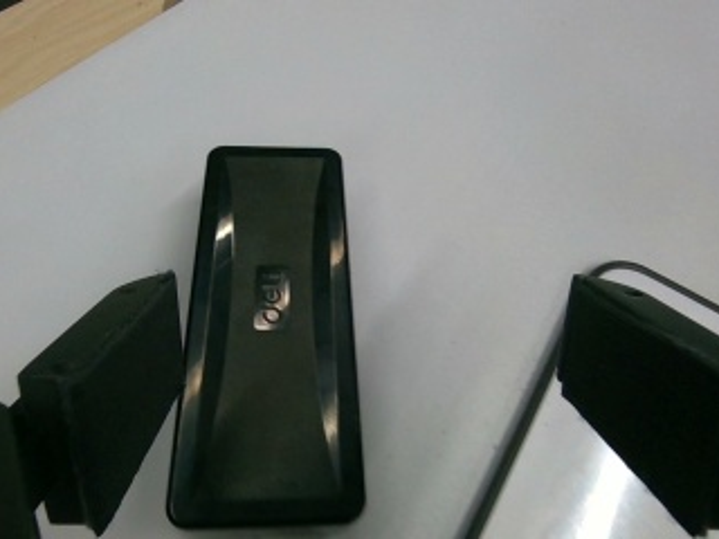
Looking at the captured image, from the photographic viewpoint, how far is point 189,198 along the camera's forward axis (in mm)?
196

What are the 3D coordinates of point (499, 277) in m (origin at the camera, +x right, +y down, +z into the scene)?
(0.054, 0.003, 0.195)

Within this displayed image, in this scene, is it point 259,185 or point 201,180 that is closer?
point 259,185

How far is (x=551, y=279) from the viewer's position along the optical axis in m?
0.197

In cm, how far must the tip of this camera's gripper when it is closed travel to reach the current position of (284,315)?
4.3

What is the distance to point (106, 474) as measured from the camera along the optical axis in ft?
0.225

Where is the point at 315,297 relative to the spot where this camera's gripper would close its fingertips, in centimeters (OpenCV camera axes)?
(-1.6, 0.1, 3.8)

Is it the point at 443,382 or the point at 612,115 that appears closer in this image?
the point at 443,382

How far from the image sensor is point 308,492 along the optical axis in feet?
0.425

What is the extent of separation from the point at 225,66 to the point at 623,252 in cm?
20.2

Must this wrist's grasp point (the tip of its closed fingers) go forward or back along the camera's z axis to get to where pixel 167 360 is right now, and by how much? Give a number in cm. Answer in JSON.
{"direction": "back", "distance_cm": 2.7}

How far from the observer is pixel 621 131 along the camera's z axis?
248 mm

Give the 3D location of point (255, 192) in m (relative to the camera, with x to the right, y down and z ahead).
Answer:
(-0.037, -0.027, 0.169)

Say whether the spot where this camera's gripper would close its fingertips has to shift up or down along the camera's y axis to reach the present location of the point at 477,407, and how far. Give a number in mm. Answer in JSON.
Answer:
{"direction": "down", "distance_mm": 39}

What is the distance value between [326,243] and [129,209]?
87mm

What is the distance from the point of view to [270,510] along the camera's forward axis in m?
0.127

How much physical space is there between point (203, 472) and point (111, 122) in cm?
16.2

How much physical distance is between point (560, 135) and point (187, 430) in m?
0.211

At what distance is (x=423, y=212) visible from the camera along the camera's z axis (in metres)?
0.207

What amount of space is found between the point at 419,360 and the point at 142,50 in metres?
0.203

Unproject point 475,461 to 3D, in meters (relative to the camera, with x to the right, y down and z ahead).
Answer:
(0.036, 0.061, 0.157)

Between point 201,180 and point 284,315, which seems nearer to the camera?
point 284,315

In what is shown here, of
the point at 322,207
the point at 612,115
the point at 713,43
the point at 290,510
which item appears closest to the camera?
the point at 290,510

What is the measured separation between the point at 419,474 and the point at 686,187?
0.185 metres

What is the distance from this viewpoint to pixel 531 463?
0.155 metres

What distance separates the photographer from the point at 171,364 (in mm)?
89

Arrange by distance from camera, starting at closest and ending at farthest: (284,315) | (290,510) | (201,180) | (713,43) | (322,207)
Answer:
1. (290,510)
2. (284,315)
3. (322,207)
4. (201,180)
5. (713,43)
